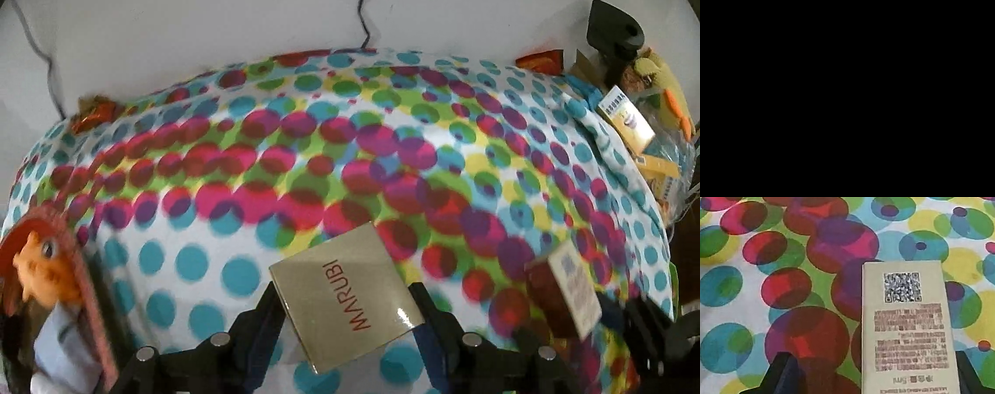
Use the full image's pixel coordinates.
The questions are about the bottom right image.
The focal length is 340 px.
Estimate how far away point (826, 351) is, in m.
0.133
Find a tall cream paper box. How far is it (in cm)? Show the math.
Pixel: (909, 352)
Opposite edges: (862, 354), (954, 353)
Apparent size = sqrt((954 - 862)**2 + (354 - 353)**2) = 92 px
Real size ~ 2.8 cm
Distance from the camera = focal length * real size / apparent size = 340 * 2.8 / 92 = 10.3 cm
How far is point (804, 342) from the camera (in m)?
0.135
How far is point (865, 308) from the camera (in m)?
0.110
